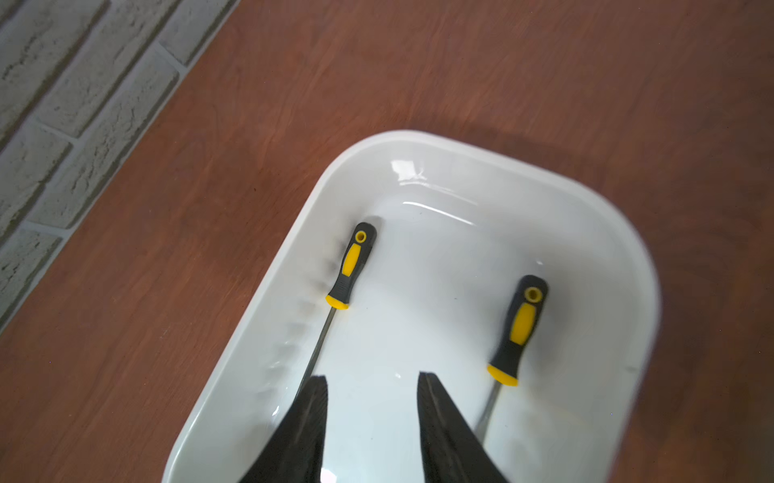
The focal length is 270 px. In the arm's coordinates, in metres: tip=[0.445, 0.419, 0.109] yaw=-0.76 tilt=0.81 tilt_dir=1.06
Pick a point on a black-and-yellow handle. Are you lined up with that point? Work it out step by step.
Black-and-yellow handle: at (525, 309)
Where the gripper would land if it went straight down: (413, 366)
Offset right in the image ≈ 0.067 m
Offset up in the image ≈ 0.032 m
Image right, in the arm's axes = (cos(yaw), sin(yaw)) = (cos(-0.76), sin(-0.76)) = (0.725, -0.689)
Image up, in the arm's axes = (-sin(yaw), cos(yaw)) = (0.689, 0.725)
Move = offset right × image right + offset up × image up = 0.067 × (0.725, -0.689) + 0.032 × (0.689, 0.725) = (0.071, -0.023) m
Goal = tip + move = (0.445, 0.419) + (0.071, -0.023) = (0.516, 0.396) m
Distance to move = √(0.071² + (-0.023)²) = 0.075 m
Lined up (within 0.02 m)? 0.075 ≥ 0.02, so no
